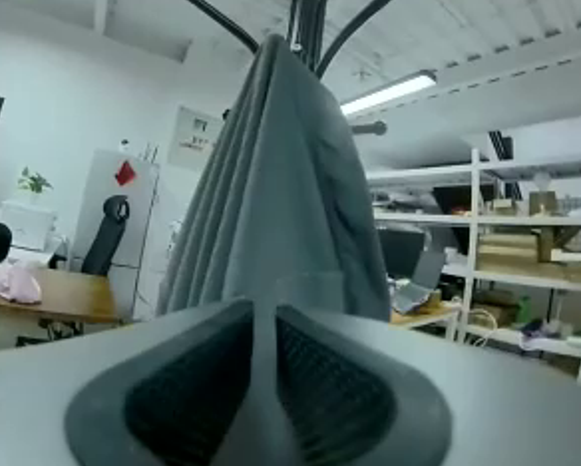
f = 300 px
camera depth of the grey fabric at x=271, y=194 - 0.2 metres
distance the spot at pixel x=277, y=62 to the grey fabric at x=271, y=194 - 0.1 metres
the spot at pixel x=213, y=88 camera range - 2.8 metres
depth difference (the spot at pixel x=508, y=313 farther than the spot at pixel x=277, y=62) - 1.9 metres
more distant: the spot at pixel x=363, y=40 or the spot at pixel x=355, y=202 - the spot at pixel x=363, y=40
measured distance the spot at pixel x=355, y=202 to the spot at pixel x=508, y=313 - 2.5 metres
